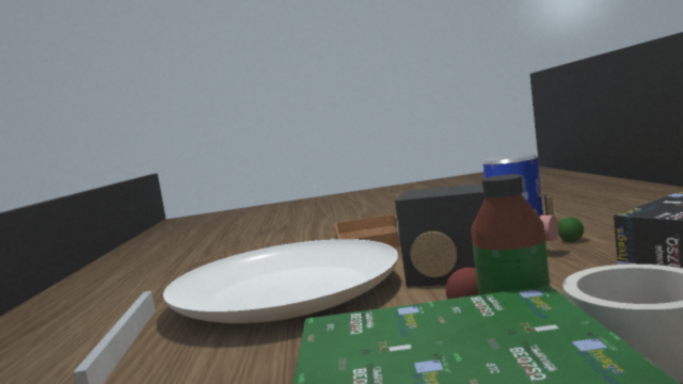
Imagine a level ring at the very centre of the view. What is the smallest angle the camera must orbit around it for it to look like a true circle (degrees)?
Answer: 83
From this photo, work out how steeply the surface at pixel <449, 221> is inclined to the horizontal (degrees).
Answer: 90
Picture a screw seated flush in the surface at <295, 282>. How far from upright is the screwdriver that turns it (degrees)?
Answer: 0
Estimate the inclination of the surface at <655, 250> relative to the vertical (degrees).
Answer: 0
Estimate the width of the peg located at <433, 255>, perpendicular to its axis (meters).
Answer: 0.049
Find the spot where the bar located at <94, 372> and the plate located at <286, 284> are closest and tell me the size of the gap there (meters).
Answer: 0.024
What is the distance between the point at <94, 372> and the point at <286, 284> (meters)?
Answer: 0.255
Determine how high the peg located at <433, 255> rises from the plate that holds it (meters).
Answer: 0.006
